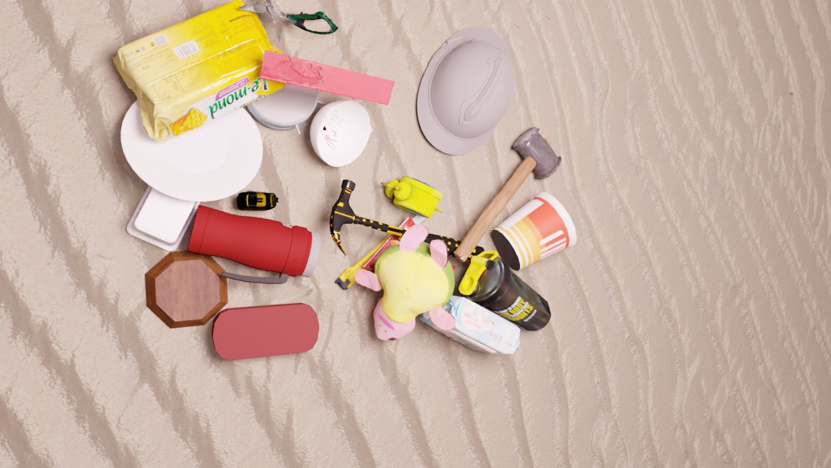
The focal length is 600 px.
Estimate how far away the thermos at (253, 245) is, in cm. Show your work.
Edges: (192, 226), (317, 257)
Real size parallel to the image plane: about 20.9 cm
Apparent size = sqrt((317 - 192)^2 + (257 - 226)^2) = 129 px
Depth = focal length * real size / apparent size = 600 * 20.9 / 129 = 97.2 cm
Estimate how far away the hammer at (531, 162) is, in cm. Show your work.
Edges: (453, 254), (555, 153)
Real size parallel to the image plane: about 27.6 cm
Apparent size = sqrt((555 - 453)^2 + (254 - 153)^2) = 144 px
Depth = focal length * real size / apparent size = 600 * 27.6 / 144 = 115.0 cm
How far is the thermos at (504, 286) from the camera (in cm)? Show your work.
Edges: (466, 270), (551, 316)
Real size parallel to the image plane: about 18.3 cm
Apparent size = sqrt((551 - 466)^2 + (316 - 270)^2) = 97 px
Depth = focal length * real size / apparent size = 600 * 18.3 / 97 = 113.2 cm
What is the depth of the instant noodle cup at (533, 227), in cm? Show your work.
Edges: (499, 255), (566, 211)
Real size parallel to the image plane: about 15.7 cm
Apparent size = sqrt((566 - 499)^2 + (255 - 211)^2) = 80 px
Depth = focal length * real size / apparent size = 600 * 15.7 / 80 = 117.8 cm
